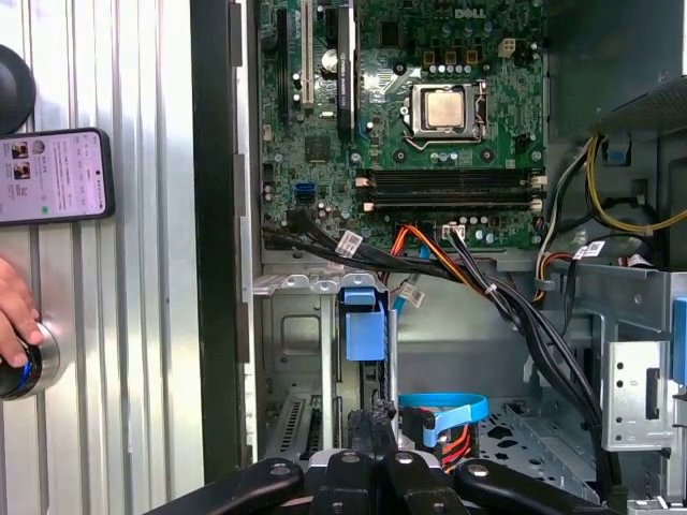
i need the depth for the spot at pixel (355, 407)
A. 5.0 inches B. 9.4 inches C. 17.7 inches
B. 9.4 inches
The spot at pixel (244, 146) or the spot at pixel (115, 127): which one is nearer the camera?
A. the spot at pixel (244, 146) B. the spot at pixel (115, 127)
A. the spot at pixel (244, 146)
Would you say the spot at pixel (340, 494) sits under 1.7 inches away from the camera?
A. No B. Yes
A. No
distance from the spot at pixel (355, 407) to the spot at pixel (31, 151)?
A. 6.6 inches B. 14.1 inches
B. 14.1 inches
